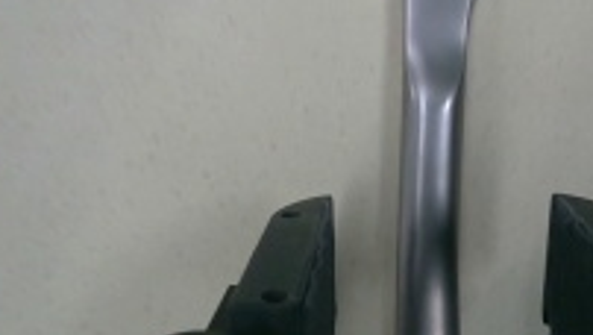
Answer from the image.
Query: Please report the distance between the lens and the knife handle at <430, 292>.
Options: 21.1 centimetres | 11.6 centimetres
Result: 11.6 centimetres
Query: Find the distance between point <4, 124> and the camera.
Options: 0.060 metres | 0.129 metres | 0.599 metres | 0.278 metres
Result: 0.129 metres
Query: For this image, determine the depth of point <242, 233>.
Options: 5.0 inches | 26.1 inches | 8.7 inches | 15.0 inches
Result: 5.0 inches
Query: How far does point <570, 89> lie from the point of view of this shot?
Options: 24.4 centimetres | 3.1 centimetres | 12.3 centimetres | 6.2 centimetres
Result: 12.3 centimetres
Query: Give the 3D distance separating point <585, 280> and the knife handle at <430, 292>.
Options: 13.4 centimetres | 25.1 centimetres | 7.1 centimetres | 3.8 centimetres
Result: 3.8 centimetres
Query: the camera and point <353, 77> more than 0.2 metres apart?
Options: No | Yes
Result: No
